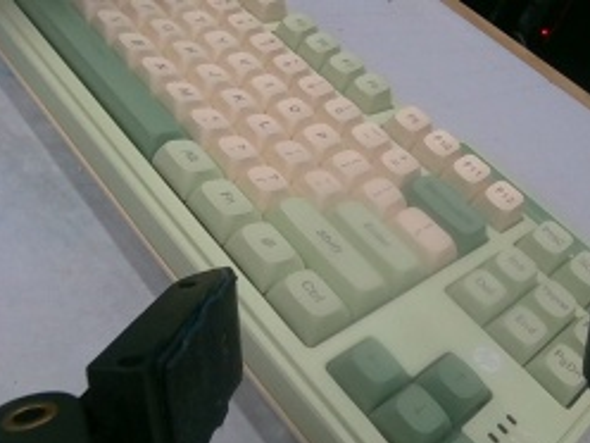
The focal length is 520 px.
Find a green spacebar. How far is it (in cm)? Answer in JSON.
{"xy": [122, 94], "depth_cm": 19.5}
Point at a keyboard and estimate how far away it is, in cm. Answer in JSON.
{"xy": [286, 177], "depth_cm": 19.7}
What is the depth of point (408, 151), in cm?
23.1
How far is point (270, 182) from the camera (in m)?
0.186
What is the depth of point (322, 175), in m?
0.199
